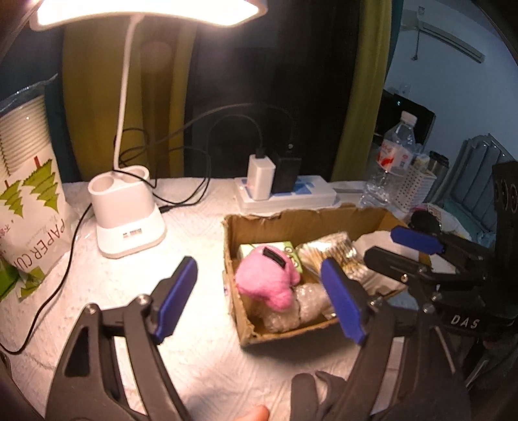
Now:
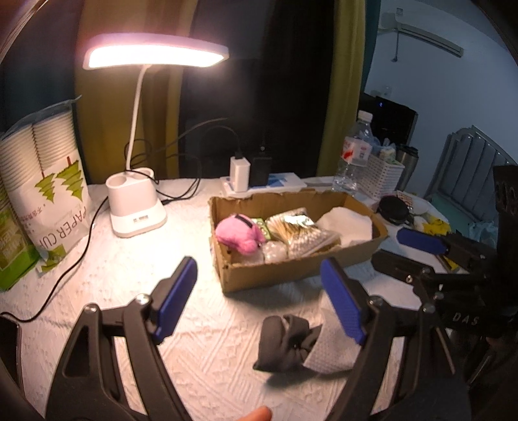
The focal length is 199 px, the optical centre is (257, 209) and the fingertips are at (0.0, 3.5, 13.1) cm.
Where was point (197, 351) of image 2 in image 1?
[210, 414]
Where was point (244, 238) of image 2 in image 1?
[277, 289]
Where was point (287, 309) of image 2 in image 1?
[319, 362]
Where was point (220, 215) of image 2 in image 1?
[237, 238]
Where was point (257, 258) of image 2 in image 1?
[291, 310]
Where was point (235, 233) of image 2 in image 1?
[265, 283]
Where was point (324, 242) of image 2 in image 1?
[370, 281]
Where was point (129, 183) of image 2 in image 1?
[117, 187]
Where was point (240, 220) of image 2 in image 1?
[269, 257]
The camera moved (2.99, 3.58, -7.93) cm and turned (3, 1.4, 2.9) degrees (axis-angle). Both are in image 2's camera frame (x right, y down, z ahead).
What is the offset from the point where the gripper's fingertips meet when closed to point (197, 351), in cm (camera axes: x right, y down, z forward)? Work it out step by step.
Same point in image 1: (210, 414)
Lens distortion: too large to triangulate
Depth ≈ 16.4 cm
Right of the camera ≈ -6.4 cm
Down from the camera ≈ 15.1 cm
From the fingertips = (right, down, depth) − fingertips = (-6.4, 15.1, 16.4) − (0.0, 3.5, 13.1) = (-6.4, 11.6, 3.3) cm
Would closing now pinch that exact spot? no
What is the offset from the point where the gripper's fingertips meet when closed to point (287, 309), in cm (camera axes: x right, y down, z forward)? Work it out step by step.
Same point in image 1: (319, 362)
Lens distortion: too large to triangulate
Depth ≈ 22.5 cm
Right of the camera ≈ 3.8 cm
Down from the camera ≈ 12.6 cm
From the fingertips = (right, down, depth) − fingertips = (3.8, 12.6, 22.5) − (0.0, 3.5, 13.1) = (3.8, 9.1, 9.4) cm
Would closing now pinch that exact spot? no
